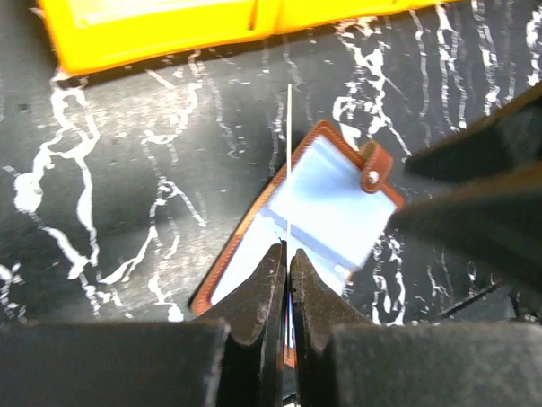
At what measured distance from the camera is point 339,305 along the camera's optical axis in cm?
8.6

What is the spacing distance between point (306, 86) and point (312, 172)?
6.8 centimetres

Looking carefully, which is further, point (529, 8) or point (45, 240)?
point (529, 8)

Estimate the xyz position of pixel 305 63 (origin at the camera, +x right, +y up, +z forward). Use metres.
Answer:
(0.026, 0.104, 0.287)

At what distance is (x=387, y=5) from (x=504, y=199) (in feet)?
0.633

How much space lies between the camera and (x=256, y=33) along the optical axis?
236mm

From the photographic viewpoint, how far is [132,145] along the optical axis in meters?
0.235

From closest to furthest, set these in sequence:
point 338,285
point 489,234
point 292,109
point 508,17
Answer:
1. point 489,234
2. point 292,109
3. point 338,285
4. point 508,17

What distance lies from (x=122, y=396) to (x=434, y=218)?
0.165 meters

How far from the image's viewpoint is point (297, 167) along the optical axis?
0.267 m

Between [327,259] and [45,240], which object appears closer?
[45,240]

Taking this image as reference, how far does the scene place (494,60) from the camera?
0.389 metres

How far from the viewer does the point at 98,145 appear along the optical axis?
227mm

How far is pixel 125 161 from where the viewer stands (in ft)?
0.768

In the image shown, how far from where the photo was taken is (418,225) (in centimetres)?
17.6

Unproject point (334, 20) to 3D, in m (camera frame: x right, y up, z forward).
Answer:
(0.044, 0.125, 0.263)

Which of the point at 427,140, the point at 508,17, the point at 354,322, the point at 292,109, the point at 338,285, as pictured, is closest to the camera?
the point at 354,322

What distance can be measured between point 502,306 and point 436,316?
0.357 feet

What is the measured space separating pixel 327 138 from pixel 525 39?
31.2 cm

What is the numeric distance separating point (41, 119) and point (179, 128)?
0.074 m

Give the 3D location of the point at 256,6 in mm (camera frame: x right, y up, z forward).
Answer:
(-8, 111, 219)

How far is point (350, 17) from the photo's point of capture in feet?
0.885

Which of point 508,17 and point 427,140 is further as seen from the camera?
point 508,17
